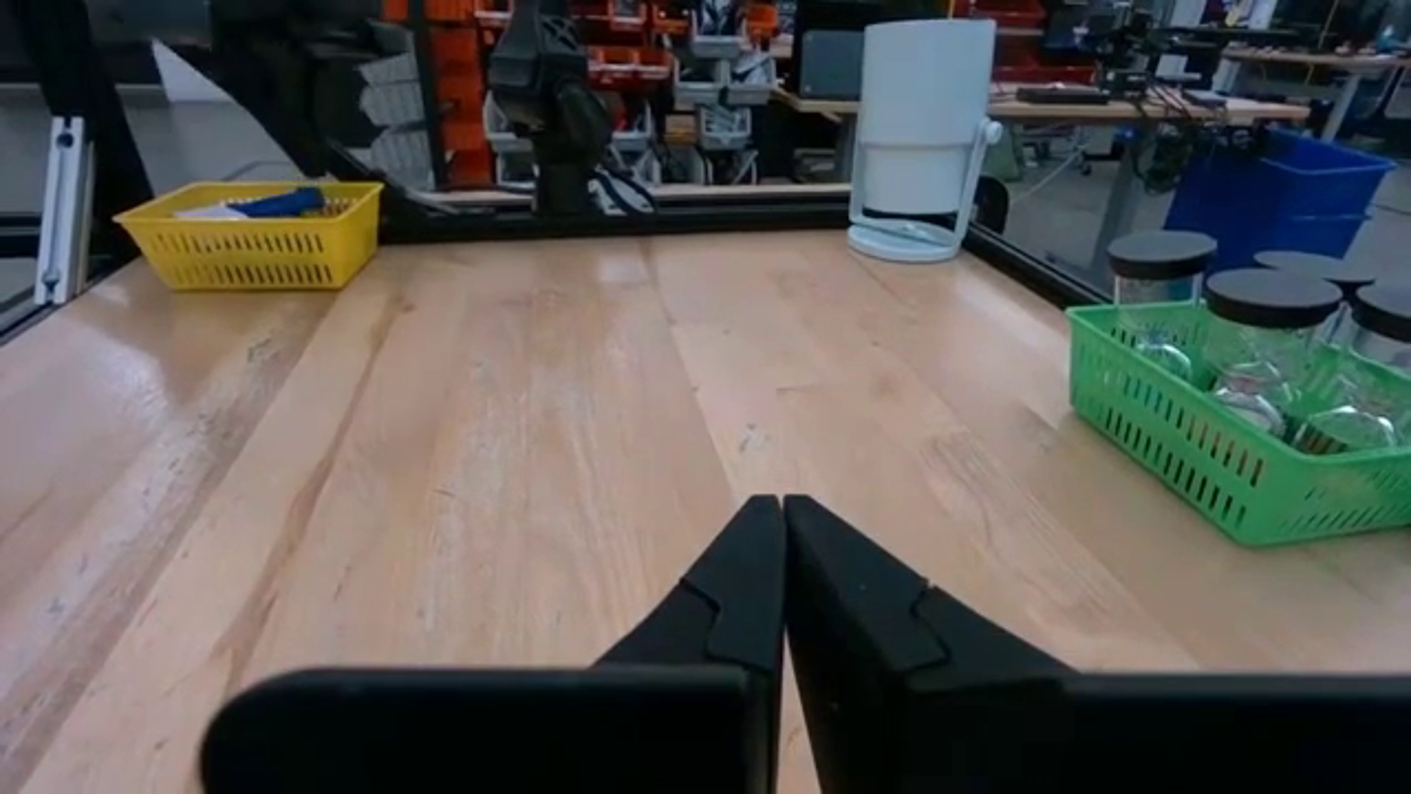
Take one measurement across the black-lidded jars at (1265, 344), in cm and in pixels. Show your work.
Physical span ~ 4.6 cm
Edge pixels: (1209, 321), (1309, 362)
Apparent span = sqrt((1309 - 1209)**2 + (362 - 321)**2) = 108 px
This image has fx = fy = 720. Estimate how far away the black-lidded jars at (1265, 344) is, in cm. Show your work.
Depth = focal length * physical span / apparent span = 720 * 4.6 / 108 = 30.7 cm
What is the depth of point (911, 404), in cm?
41.2
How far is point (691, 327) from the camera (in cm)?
49.7
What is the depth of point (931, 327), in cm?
50.7
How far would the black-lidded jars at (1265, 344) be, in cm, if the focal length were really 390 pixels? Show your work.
Depth = focal length * physical span / apparent span = 390 * 4.6 / 108 = 16.6 cm
